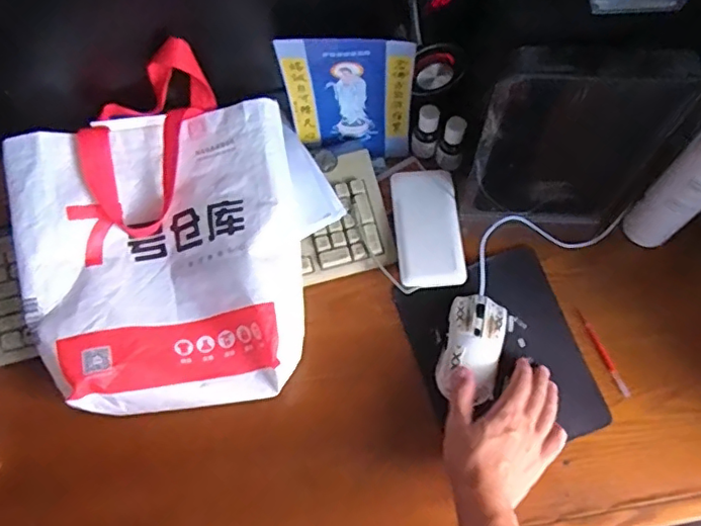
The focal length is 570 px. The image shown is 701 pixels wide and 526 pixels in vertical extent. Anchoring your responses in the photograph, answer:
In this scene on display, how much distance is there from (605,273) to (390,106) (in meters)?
0.324

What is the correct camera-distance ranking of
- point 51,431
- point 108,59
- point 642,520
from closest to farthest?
1. point 642,520
2. point 51,431
3. point 108,59

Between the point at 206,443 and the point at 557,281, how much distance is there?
1.449 ft

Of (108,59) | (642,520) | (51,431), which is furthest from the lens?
(108,59)

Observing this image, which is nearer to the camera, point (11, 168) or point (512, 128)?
point (11, 168)

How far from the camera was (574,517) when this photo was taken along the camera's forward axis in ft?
1.857

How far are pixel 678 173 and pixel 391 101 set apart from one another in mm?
314

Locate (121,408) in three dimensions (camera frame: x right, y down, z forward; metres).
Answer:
(-0.222, 0.141, 0.556)

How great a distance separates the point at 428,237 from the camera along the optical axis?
25.28 inches

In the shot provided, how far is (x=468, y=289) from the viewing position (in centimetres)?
64.3

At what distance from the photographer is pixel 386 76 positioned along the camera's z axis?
606 millimetres

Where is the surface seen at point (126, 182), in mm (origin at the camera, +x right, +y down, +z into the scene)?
(-244, -88, 625)

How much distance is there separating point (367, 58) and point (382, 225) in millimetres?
192

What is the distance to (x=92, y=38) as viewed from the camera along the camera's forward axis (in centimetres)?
67.7

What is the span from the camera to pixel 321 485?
587mm

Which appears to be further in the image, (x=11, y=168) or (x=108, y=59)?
(x=108, y=59)

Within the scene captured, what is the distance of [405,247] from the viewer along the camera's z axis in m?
0.642

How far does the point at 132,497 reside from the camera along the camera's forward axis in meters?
0.602

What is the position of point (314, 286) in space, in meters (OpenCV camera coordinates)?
(-0.042, 0.028, 0.659)

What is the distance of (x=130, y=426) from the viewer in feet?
2.071

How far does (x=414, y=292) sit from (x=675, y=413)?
30.8 centimetres

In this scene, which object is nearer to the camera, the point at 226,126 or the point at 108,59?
the point at 226,126

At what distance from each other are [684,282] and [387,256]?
1.144 feet
